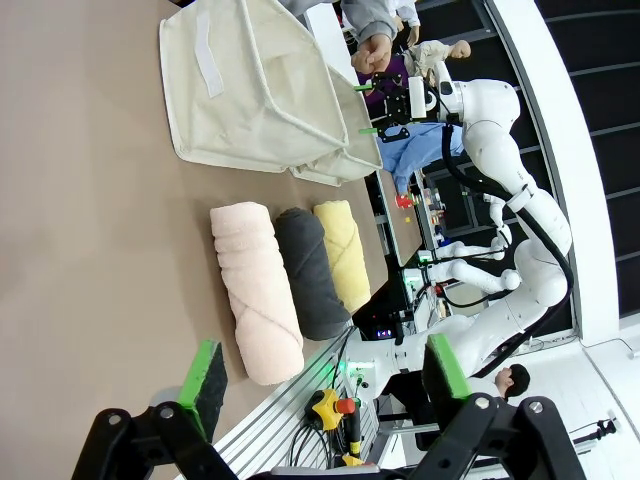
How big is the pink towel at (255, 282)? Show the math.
Physical span ≈ 21.2 cm
Endpoints: (236, 204), (279, 382)
Span in the image = √((279 - 236)² + (382 - 204)²) = 183 px
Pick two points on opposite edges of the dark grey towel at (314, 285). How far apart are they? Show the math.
Physical span ≈ 20.6 cm
Endpoints: (294, 208), (329, 337)
Span in the image = √((329 - 294)² + (337 - 208)²) = 134 px
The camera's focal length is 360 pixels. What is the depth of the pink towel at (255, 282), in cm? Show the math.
Depth = focal length · physical span / span in the image = 360 · 21.2 / 183 = 41.7 cm
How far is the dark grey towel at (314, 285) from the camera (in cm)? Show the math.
Depth = focal length · physical span / span in the image = 360 · 20.6 / 134 = 55.3 cm
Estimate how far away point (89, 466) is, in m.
0.074
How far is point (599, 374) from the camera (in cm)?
284.5
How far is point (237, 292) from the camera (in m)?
0.402
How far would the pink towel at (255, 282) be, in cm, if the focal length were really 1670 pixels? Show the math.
Depth = focal length · physical span / span in the image = 1670 · 21.2 / 183 = 193.5 cm
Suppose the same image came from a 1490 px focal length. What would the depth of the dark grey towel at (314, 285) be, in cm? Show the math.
Depth = focal length · physical span / span in the image = 1490 · 20.6 / 134 = 229.1 cm
